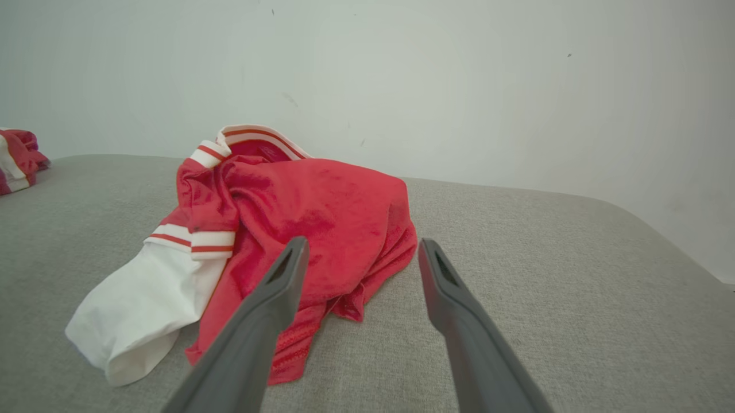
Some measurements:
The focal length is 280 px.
depth from camera for the spot at (52, 195)
(in cm) Just the number.

34.8

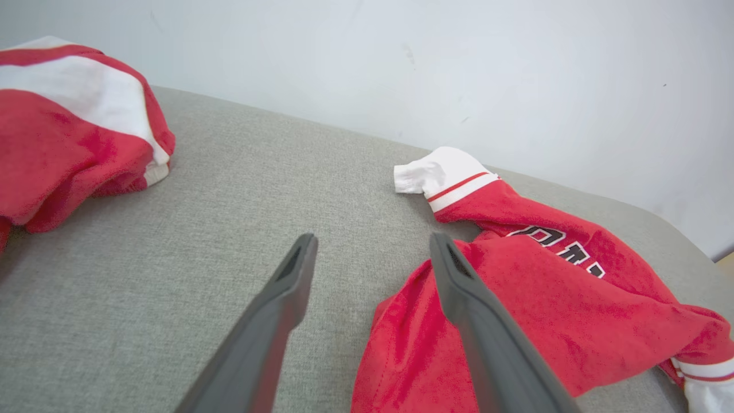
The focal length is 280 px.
depth from camera for the spot at (517, 352)
(in cm) Just the number.

5.7

